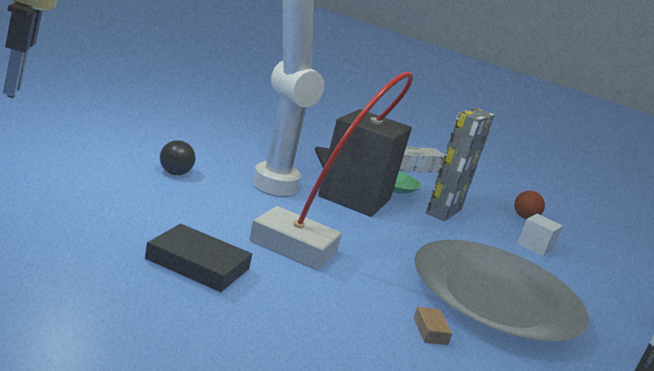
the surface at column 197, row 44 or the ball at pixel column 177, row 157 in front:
the ball at pixel column 177, row 157
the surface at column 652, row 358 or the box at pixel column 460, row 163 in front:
the surface at column 652, row 358
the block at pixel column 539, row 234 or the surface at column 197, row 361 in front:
the surface at column 197, row 361
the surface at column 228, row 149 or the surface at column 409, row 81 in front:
the surface at column 409, row 81
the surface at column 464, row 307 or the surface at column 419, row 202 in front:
the surface at column 464, row 307
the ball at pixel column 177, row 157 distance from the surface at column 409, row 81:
37.9 cm
